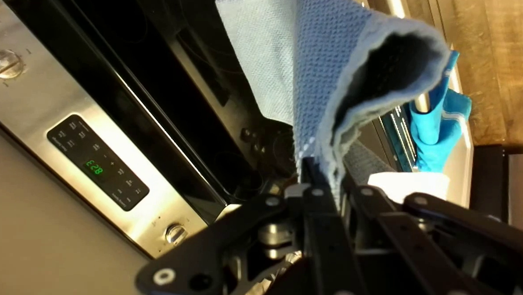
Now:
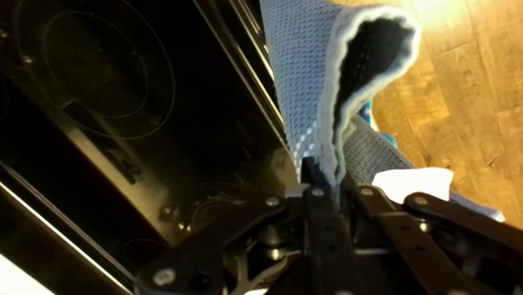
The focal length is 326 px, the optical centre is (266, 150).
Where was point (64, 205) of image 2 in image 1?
[172, 115]
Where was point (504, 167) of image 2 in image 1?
out of view
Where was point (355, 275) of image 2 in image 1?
on the gripper
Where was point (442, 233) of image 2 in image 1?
on the gripper
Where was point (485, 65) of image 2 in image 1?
out of view
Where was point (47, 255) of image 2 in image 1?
[159, 151]
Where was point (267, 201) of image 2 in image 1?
on the gripper
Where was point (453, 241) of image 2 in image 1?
on the gripper
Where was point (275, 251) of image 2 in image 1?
moved
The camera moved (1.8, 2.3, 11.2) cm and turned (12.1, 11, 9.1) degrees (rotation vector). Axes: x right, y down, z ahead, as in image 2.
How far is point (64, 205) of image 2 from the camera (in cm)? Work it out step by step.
Same point in image 1: (172, 115)
Lens distortion: small
Without the rotation = (172, 115) rotated by (-12.1, -11, -9.1) degrees = (100, 206)
Parallax in x = 100 - 64 = 36 px
Pixels from centre = 100 - 266 = -166 px
Depth = (focal length * move right - pixels from centre * move ahead) / parallax = (326 * 1.8 - (-166) * 11.2) / 36 = (586.8 - (-1859.2)) / 36 = 2446 / 36 = 67.9 cm
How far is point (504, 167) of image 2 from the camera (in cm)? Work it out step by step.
Same point in image 1: out of view, so can't triangulate
Estimated depth: about 153.6 cm
